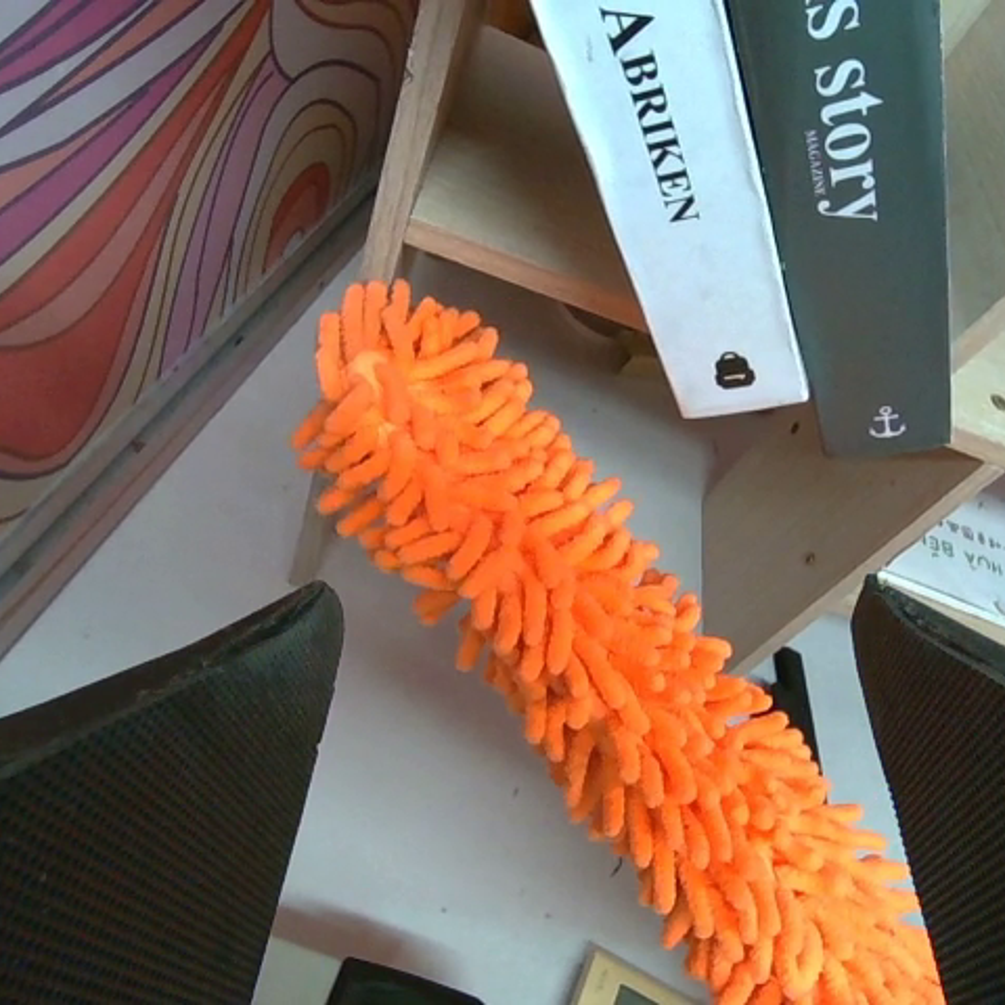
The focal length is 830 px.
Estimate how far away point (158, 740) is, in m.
0.089
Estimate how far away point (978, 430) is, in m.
0.321
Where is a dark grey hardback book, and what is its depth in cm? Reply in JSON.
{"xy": [844, 84], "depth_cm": 17.0}
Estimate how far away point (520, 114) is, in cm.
31.2
